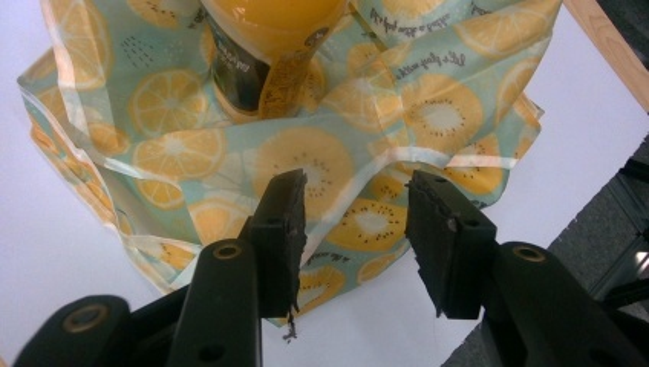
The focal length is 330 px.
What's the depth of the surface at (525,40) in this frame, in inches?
6.6 in
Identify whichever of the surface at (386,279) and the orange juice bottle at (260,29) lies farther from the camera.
the surface at (386,279)
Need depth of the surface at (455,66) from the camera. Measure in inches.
6.7 in
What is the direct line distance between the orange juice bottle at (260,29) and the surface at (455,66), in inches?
4.1 in
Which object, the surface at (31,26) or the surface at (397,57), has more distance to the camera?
the surface at (31,26)
